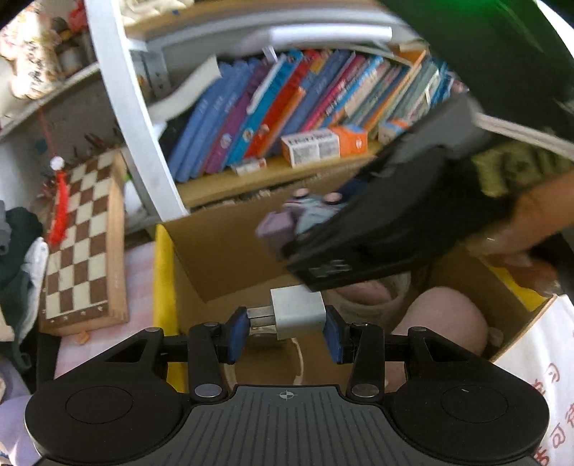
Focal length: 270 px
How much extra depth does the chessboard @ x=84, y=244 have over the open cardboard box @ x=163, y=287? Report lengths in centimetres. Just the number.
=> 10.7
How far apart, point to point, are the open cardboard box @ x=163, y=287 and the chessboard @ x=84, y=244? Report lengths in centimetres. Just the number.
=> 21.3
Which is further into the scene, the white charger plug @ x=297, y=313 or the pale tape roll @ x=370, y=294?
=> pale tape roll
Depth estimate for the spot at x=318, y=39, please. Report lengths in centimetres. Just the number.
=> 27.1
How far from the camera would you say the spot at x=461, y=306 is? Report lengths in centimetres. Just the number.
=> 17.1
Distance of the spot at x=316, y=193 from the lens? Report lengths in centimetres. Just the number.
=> 25.5
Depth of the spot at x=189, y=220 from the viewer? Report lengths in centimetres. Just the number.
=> 23.0
